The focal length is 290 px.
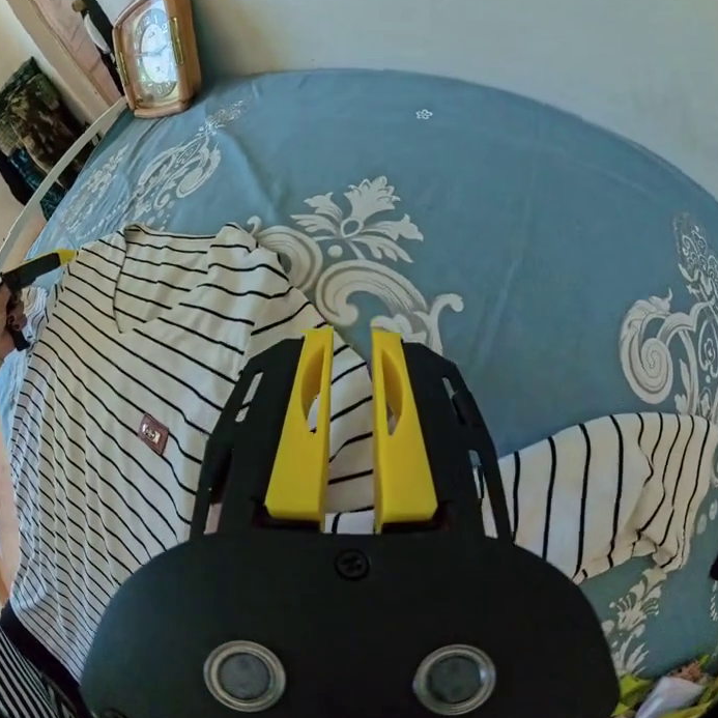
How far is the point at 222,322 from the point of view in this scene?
284mm

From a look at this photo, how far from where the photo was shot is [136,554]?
0.231 metres

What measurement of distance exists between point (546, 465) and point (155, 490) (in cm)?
36.4

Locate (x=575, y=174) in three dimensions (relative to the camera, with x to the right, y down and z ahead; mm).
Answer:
(277, -226, 261)

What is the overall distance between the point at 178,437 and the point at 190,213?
1.079ft

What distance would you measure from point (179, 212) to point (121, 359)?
245 mm

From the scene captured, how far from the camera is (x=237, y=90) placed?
0.475m

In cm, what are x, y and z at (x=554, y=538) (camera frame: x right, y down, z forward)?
(15.7, 14.5, 17.9)

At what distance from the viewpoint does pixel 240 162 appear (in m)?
0.373

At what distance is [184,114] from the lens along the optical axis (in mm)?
505

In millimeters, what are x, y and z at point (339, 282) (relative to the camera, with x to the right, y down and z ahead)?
(-19, -75, 280)

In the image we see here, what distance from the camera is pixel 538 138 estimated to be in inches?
11.16

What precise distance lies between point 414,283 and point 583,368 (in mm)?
176

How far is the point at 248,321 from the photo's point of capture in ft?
0.896

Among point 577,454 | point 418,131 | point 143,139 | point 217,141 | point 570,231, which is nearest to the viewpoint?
point 577,454

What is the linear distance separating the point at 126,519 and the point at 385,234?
1.444 feet

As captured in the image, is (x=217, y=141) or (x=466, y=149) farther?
(x=217, y=141)

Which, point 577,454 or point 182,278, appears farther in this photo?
point 182,278

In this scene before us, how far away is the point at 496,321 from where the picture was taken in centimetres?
24.2

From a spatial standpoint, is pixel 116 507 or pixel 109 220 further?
pixel 109 220

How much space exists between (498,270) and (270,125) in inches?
17.67

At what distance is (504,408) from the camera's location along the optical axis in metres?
0.223

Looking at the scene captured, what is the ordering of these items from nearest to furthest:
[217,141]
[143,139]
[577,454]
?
[577,454] < [217,141] < [143,139]
